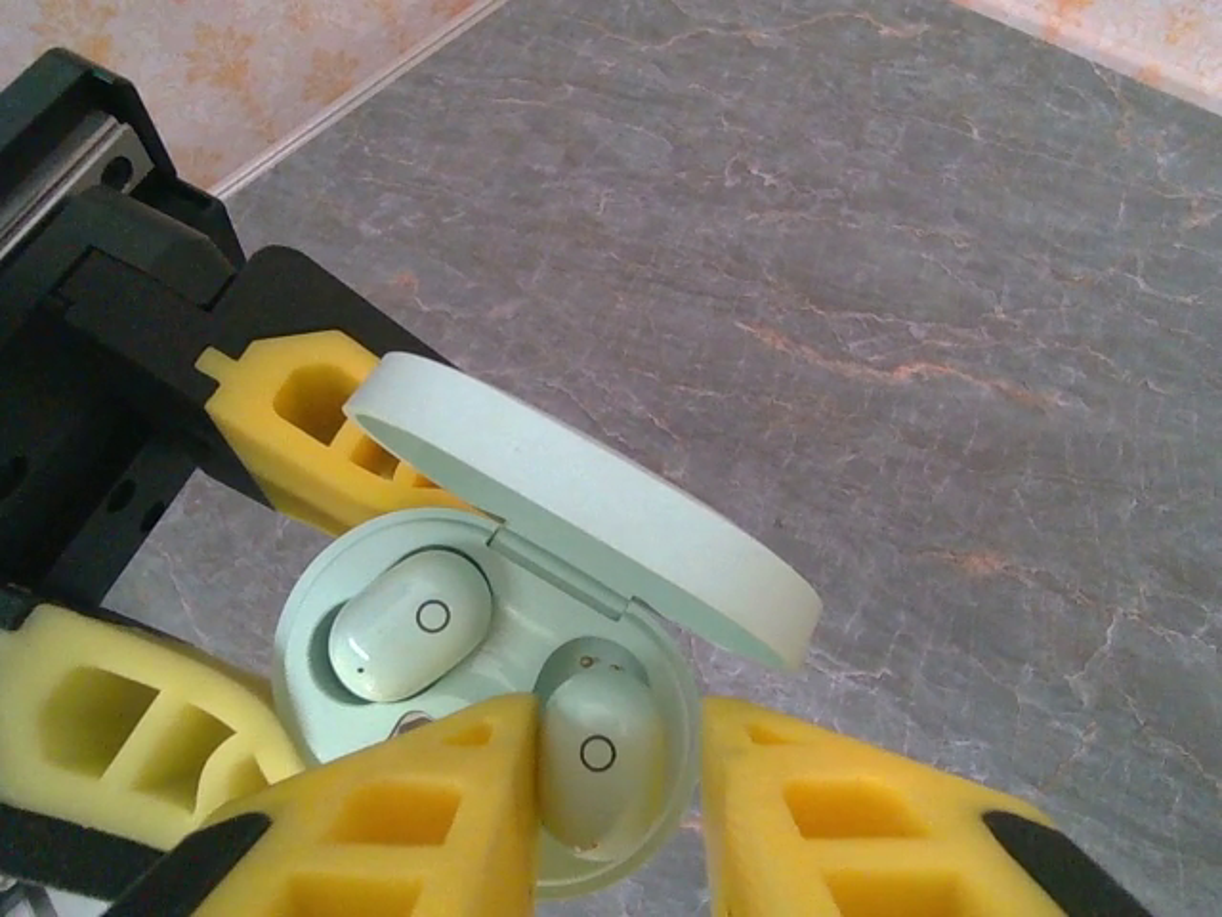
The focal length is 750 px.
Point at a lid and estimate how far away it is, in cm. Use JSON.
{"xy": [566, 495], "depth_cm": 7.1}
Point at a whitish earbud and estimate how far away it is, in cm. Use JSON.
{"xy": [422, 616], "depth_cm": 9.5}
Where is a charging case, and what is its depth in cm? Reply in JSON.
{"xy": [587, 545], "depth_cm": 7.8}
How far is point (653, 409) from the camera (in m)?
0.423
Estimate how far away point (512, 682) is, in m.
0.099
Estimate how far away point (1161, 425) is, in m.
0.381
